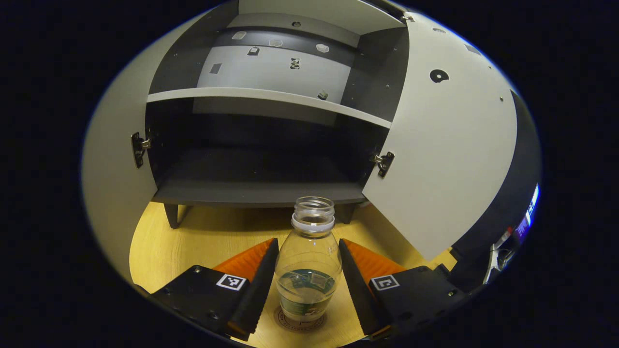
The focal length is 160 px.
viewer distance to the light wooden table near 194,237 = 24 centimetres
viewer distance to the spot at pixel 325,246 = 11 centimetres
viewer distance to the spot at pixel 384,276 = 7 centimetres
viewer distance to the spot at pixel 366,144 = 33 centimetres
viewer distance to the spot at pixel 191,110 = 31 centimetres
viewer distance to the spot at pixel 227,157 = 34 centimetres
